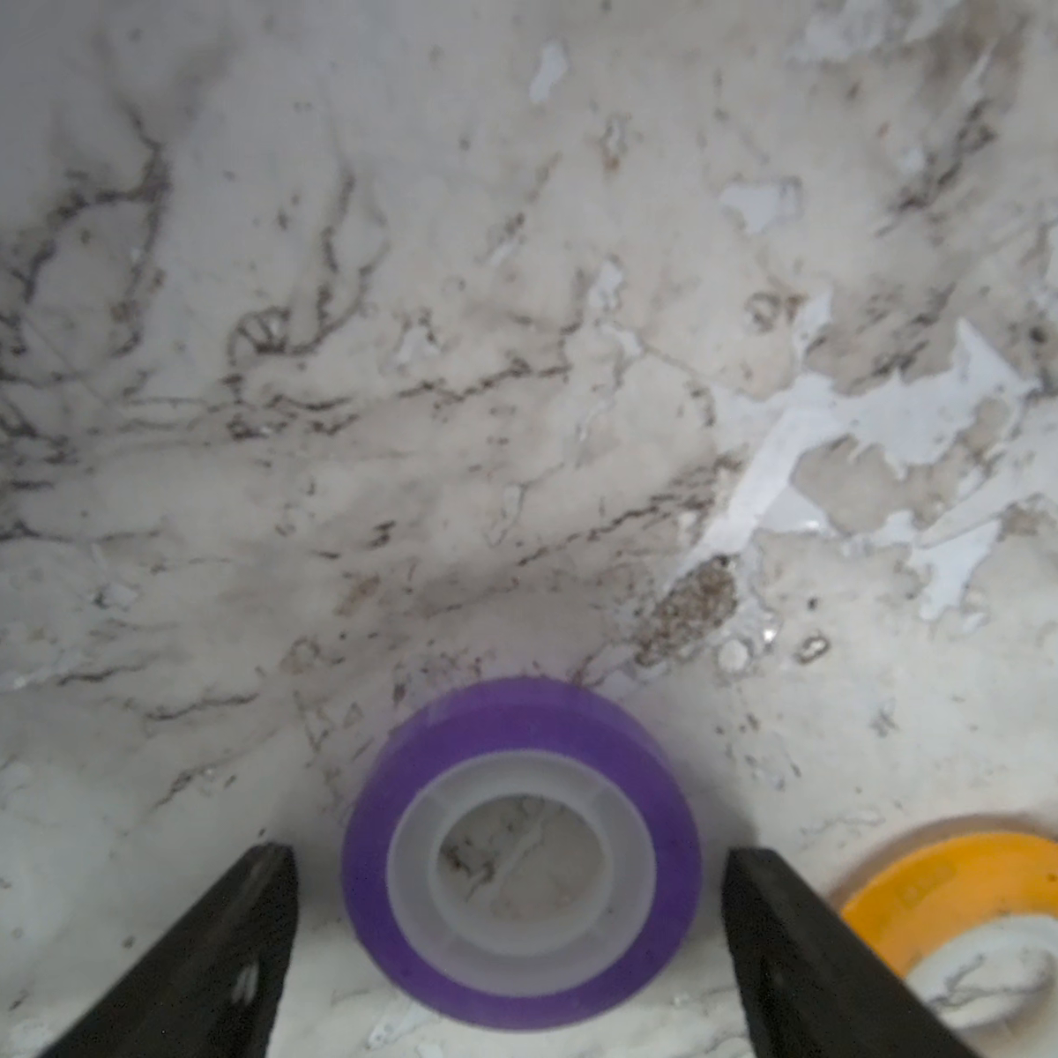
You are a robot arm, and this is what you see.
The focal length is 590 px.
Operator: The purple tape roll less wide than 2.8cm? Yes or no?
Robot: No.
